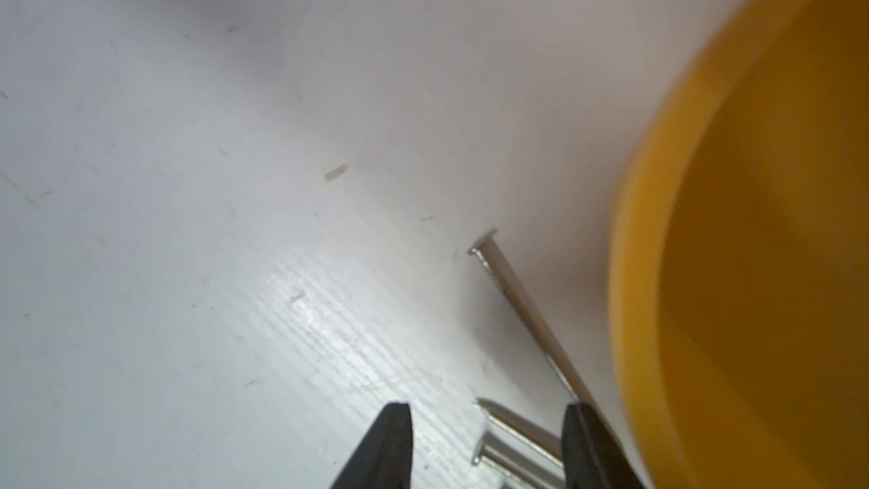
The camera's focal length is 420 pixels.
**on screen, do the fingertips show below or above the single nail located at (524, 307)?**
below

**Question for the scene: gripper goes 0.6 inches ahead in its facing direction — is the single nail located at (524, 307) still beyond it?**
yes

